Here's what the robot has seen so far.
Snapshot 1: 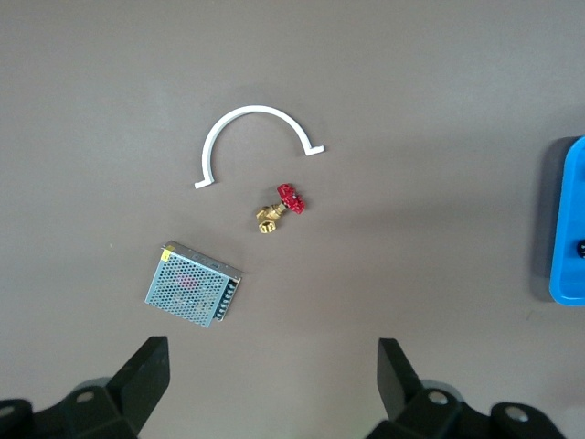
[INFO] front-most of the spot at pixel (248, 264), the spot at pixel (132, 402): The spot at pixel (132, 402).
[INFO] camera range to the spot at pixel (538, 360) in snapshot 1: 61 cm.
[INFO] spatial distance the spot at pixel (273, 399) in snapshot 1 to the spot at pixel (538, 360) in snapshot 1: 47 cm.
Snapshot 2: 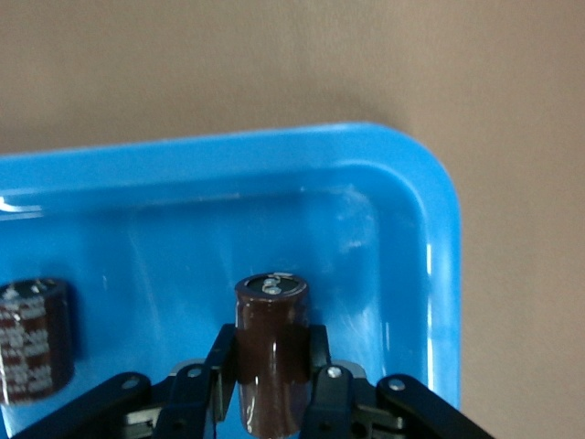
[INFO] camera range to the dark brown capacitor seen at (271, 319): 13 cm.
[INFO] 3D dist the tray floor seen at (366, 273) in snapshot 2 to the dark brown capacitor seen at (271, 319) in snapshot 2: 5 cm.
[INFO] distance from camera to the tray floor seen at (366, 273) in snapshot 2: 16 cm.
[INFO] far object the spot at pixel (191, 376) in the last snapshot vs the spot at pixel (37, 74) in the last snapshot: The spot at pixel (37, 74) in the last snapshot.
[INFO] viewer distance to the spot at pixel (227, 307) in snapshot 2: 16 cm.
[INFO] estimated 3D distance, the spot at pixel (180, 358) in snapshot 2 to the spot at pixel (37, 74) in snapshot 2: 14 cm.
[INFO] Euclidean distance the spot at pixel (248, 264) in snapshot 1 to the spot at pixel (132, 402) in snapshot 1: 47 cm.
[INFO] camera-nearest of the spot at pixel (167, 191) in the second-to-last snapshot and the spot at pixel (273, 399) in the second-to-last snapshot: The spot at pixel (167, 191) in the second-to-last snapshot.
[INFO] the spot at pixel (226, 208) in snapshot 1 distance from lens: 56 cm.
